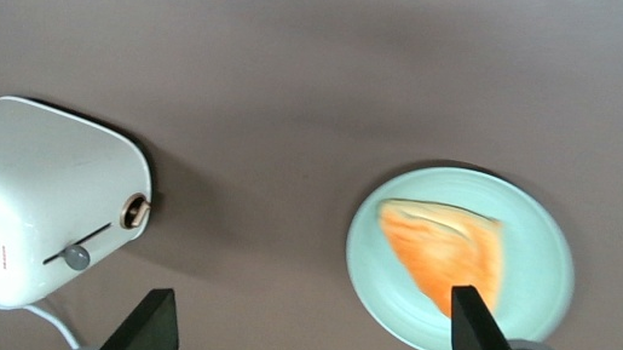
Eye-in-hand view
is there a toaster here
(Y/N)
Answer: Y
